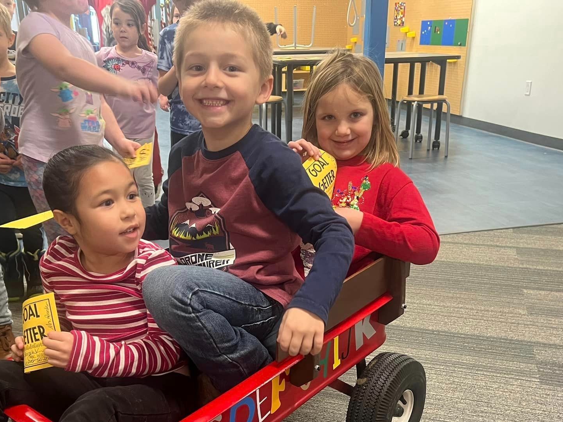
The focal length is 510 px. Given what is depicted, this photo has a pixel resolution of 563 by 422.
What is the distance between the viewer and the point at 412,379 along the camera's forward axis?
133cm

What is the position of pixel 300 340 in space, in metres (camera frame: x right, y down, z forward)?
(0.03, 0.23, 0.90)

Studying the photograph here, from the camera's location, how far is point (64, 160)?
103 centimetres

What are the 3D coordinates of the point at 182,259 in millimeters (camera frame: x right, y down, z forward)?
(-235, 115, 1190)

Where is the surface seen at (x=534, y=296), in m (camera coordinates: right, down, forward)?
(1.14, 0.39, 2.37)

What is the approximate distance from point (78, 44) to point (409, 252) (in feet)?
3.74

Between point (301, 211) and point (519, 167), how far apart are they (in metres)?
4.12

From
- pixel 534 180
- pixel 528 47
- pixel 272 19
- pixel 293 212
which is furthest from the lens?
pixel 528 47

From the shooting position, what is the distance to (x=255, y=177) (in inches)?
42.1

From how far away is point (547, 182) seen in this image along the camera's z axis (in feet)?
13.5

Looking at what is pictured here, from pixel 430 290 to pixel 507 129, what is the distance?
4161 millimetres

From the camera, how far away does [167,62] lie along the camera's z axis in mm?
1708

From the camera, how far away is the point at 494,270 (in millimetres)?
2615

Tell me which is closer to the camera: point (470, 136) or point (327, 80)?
point (327, 80)

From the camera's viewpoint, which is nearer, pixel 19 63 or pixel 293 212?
pixel 293 212

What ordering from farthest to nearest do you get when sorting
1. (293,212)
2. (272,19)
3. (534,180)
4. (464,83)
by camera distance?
(464,83) > (534,180) > (272,19) > (293,212)

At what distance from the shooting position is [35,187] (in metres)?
1.64

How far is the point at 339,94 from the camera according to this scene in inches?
56.5

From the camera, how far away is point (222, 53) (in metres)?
1.05

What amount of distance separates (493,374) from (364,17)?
1630mm

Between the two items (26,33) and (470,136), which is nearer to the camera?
(26,33)

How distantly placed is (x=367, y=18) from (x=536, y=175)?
267 cm

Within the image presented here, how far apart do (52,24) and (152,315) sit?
3.28 feet
